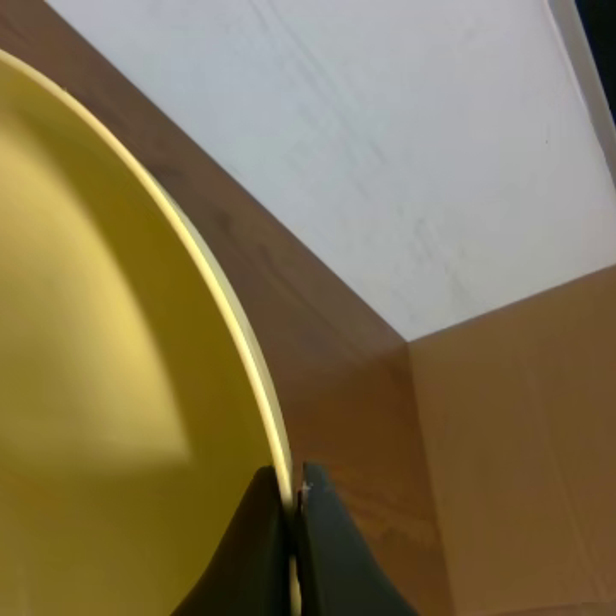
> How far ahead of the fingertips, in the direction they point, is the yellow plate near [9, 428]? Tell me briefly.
About 1.4 inches along the axis.
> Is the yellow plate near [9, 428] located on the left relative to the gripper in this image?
Yes
